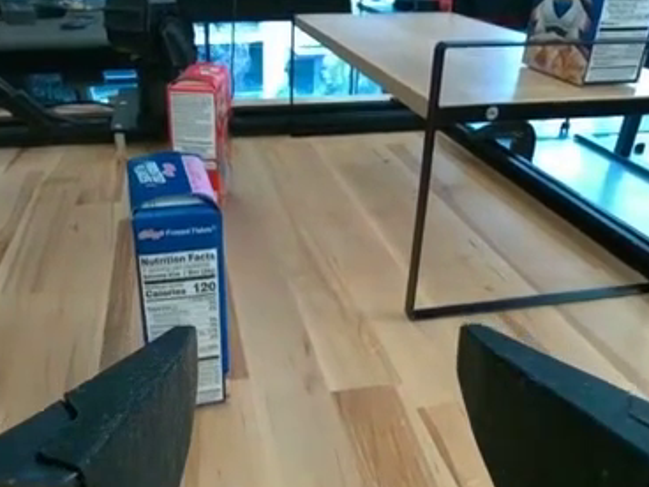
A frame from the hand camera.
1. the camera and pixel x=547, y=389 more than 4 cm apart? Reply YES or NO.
YES
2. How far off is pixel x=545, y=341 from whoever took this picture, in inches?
15.2 in
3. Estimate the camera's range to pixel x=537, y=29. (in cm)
41.7 cm
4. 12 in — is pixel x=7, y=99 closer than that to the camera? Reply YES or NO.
NO
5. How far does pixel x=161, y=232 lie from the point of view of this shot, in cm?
25.5 cm
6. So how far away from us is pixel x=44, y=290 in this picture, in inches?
16.0 in
